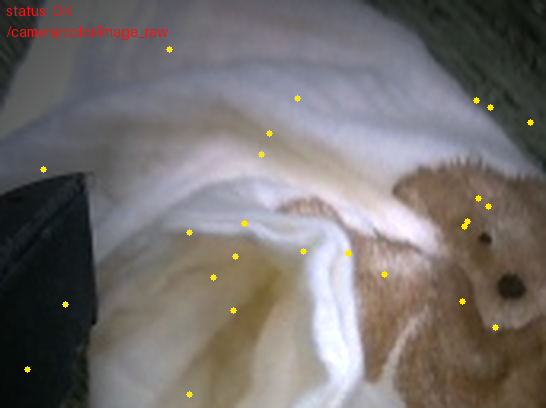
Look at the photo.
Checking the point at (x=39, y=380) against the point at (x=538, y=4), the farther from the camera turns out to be the point at (x=538, y=4).
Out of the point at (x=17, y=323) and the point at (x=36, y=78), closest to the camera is the point at (x=17, y=323).
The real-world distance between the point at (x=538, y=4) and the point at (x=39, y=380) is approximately 123 millimeters.
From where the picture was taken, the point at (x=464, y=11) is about 164 millimeters away.
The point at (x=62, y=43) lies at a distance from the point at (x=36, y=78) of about 10 millimeters.
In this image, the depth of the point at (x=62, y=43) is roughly 166 millimeters.
